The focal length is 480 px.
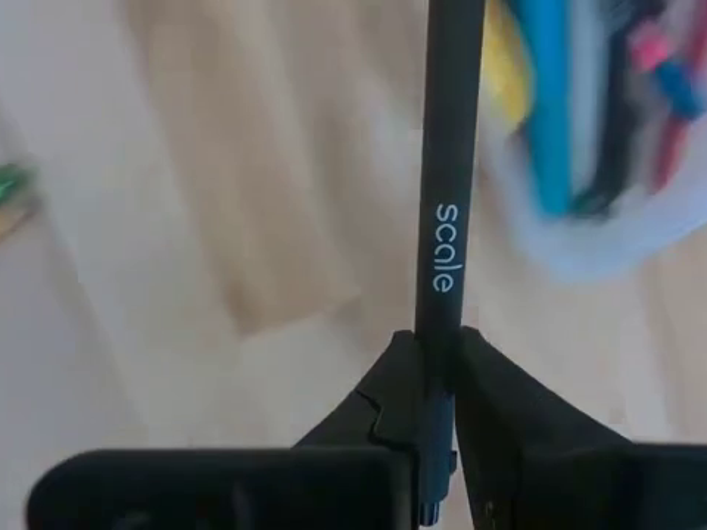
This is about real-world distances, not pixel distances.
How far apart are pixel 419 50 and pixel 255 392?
0.14 metres

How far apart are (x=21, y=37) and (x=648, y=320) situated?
24.7 cm

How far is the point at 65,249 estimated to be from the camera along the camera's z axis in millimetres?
165

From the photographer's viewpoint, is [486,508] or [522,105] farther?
[522,105]

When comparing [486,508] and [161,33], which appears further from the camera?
[161,33]

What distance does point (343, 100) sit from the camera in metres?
0.17

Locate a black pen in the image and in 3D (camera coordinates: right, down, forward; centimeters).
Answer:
[439, 192], at (1.7, -1.5, 9.6)

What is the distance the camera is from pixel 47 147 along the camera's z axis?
16.2 cm

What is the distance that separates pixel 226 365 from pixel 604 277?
149 mm

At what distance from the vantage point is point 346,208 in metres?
0.17

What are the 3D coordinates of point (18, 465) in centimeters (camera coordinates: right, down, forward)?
(-11.4, 6.8, 16.9)

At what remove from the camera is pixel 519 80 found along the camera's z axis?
142 millimetres

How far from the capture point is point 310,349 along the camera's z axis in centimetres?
17.6

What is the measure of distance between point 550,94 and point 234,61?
105mm

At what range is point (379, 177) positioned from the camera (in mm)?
173

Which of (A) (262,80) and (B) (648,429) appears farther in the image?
(B) (648,429)

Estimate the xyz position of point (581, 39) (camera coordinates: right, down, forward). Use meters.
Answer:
(0.074, -0.074, 0.151)

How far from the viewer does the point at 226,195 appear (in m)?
0.17
